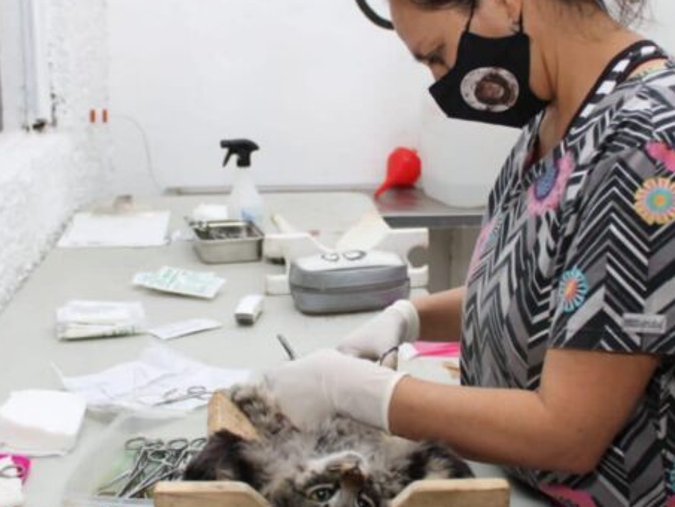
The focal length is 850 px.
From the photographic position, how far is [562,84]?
40.6 inches

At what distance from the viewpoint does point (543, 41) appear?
1015 mm

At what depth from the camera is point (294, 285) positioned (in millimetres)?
1663

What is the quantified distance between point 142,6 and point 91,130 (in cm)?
45

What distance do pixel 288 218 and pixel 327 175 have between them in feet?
2.25

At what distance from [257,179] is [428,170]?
0.61 m

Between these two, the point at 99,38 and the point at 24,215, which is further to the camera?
the point at 99,38

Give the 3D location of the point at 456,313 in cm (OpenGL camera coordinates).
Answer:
(20, -10, -143)

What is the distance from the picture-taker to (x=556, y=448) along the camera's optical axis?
879 mm

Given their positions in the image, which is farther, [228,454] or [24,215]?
[24,215]

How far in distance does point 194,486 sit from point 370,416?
0.27 meters

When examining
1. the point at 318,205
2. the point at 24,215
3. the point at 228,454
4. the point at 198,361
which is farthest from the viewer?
the point at 318,205

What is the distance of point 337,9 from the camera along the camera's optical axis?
2926 mm

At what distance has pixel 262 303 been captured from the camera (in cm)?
171

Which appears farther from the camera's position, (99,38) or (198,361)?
(99,38)

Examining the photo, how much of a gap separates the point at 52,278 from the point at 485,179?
1.41 metres

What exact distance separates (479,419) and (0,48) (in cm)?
182

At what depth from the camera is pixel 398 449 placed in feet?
3.02

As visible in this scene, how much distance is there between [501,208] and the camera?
1.18 meters

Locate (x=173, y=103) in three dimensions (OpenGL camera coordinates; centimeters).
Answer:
(-56, 51, -294)

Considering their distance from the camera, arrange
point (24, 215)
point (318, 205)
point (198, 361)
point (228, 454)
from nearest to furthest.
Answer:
point (228, 454) → point (198, 361) → point (24, 215) → point (318, 205)

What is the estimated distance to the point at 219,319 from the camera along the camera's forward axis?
1630mm

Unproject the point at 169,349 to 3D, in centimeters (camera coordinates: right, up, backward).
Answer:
(-29, -16, -147)
